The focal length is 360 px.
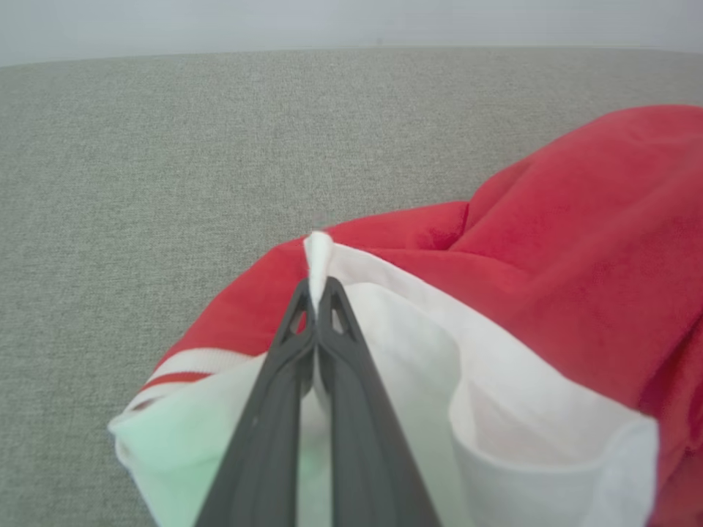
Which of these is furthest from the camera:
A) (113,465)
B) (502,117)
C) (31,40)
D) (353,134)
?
(31,40)

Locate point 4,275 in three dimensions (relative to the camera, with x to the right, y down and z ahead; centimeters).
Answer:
(-16.4, 0.5, 14.5)

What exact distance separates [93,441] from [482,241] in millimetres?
162

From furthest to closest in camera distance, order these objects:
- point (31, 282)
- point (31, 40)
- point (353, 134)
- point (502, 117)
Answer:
point (31, 40)
point (502, 117)
point (353, 134)
point (31, 282)

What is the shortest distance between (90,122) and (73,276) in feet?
0.386

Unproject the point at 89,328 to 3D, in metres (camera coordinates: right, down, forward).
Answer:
(-0.111, 0.027, 0.137)

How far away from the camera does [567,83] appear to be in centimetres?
27.9

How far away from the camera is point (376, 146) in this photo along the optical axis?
209mm

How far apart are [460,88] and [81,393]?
11.25 inches

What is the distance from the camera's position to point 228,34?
399 mm

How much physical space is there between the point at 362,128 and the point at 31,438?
222mm

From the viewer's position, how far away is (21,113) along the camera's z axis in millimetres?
209

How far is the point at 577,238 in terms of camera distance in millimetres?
125

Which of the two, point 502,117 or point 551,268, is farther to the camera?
point 502,117

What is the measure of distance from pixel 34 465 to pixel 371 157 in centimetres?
20.9

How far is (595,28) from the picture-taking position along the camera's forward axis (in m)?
0.467

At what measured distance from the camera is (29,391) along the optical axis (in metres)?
0.122

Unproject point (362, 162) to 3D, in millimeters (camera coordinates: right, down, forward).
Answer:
(6, -57, 201)

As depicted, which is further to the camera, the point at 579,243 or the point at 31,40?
the point at 31,40

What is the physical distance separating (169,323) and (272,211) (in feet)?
0.239

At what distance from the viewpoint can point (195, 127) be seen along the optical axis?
0.208 m

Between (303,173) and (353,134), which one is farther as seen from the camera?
(353,134)

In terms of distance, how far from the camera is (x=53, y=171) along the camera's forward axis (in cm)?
18.1
